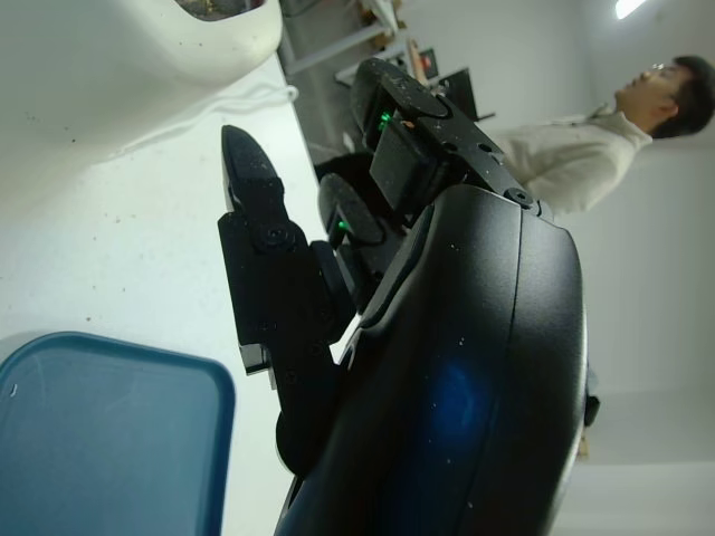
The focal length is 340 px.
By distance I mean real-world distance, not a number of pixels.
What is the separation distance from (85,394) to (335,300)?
194mm

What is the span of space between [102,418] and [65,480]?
0.03m

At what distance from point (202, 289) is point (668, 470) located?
4.10 meters

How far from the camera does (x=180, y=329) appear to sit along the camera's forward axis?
0.860 feet

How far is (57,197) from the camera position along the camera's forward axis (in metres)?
0.20

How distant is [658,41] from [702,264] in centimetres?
188.6

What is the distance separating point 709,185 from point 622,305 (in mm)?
1144

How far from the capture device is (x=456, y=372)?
5.8 cm

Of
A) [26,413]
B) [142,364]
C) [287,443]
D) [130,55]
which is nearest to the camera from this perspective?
[287,443]

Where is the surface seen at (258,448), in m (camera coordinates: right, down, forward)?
(-0.081, 0.174, 0.313)

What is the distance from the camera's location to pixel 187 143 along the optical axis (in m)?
0.31

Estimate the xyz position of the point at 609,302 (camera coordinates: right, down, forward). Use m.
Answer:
(2.353, 0.354, 2.974)

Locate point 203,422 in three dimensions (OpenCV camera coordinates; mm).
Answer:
(-109, 123, 256)

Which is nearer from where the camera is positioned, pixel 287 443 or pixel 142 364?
pixel 287 443

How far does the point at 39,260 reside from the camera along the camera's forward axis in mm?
187

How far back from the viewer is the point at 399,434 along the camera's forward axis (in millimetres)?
55

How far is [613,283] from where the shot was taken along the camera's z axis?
2.94 m

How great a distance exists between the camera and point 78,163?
138 mm

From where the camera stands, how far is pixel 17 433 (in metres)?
0.16

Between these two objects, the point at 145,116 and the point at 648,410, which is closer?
the point at 145,116

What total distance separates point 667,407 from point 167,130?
421.0cm

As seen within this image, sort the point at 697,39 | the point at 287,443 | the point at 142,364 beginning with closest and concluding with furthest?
1. the point at 287,443
2. the point at 142,364
3. the point at 697,39

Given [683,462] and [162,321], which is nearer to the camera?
[162,321]
